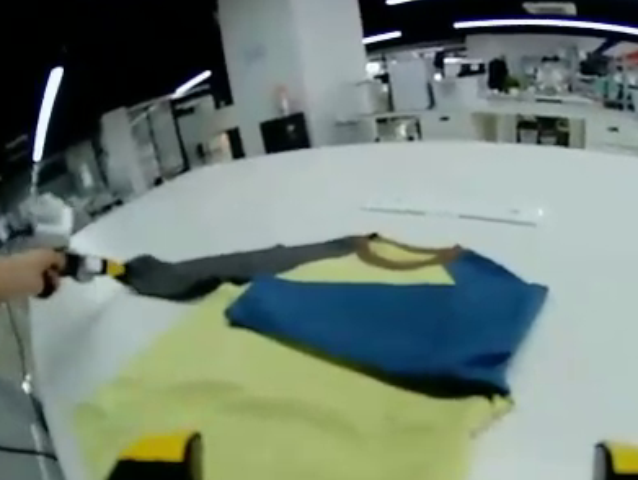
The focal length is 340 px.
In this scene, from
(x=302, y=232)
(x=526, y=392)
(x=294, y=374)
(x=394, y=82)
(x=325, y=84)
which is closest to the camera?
(x=526, y=392)

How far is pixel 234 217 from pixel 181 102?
19.510 ft

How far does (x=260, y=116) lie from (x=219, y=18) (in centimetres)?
143.2

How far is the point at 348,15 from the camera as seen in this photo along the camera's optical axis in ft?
10.694

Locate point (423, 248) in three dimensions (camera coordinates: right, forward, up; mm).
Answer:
(125, 399, -10)

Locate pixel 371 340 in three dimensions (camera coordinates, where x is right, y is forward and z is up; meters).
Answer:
(0.041, 0.269, -0.082)

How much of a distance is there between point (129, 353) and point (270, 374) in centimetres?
22.5

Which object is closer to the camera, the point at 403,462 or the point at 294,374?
the point at 403,462

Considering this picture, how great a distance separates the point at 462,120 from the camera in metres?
2.182

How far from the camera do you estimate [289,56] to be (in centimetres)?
291.0

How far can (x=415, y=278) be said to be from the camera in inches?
13.60

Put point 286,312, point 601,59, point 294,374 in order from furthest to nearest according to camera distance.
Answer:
point 601,59, point 286,312, point 294,374

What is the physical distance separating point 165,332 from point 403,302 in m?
0.282

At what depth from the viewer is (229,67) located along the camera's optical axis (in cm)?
339.2

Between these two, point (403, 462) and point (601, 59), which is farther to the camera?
point (601, 59)

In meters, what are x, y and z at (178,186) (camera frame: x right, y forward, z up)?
(-0.639, 1.450, 0.247)

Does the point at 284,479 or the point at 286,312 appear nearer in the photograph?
the point at 284,479

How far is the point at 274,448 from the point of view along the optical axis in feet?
0.655

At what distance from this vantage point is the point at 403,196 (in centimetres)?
60.1

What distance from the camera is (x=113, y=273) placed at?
0.497m

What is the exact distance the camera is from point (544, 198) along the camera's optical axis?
0.473 m

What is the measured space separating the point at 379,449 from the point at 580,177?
26.10 inches

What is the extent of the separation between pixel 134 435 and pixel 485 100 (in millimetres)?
2975
